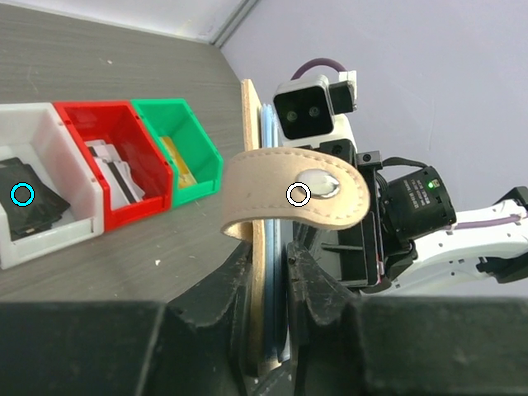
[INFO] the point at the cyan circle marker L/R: left
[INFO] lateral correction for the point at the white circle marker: right: 0.9 cm
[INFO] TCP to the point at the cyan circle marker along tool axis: 21.2 cm
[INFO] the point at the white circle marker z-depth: 11.3 cm
